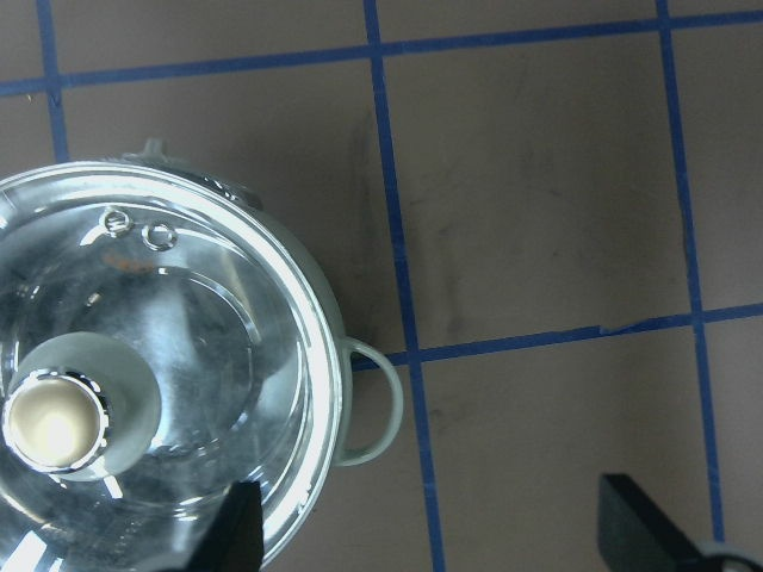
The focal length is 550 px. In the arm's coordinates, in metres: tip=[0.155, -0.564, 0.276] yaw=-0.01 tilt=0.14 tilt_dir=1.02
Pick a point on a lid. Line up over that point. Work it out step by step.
Lid: pixel (203, 318)
Going straight down, the gripper lands at: (376, 370)
Error right in the picture ~ -0.111 m
Error up in the picture ~ 0.045 m
Picture right, in the arm's axes = (cos(yaw), sin(yaw)) = (cos(-0.01), sin(-0.01)) = (1.000, -0.010)
Picture up, in the arm's axes = (-sin(yaw), cos(yaw)) = (0.010, 1.000)
Move = error right * picture right + error up * picture up = -0.111 * (1.000, -0.010) + 0.045 * (0.010, 1.000) = (-0.111, 0.046) m
New position = tip + move = (0.155, -0.564) + (-0.111, 0.046) = (0.044, -0.518) m
Length of the move = sqrt((-0.111)**2 + 0.046**2) = 0.120 m
Lined up already (within 0.02 m)? 0.120 >= 0.02, so no
